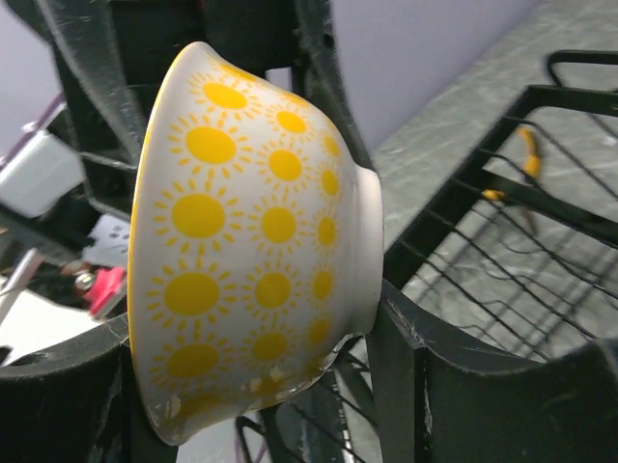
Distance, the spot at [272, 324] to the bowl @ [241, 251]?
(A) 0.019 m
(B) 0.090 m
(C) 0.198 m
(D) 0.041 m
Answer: A
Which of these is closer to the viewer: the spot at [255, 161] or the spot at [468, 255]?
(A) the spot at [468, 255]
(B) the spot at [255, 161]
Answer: B
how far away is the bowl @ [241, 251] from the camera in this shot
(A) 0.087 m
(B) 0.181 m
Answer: A
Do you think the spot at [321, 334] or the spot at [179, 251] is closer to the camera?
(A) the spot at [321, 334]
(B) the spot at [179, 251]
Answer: B
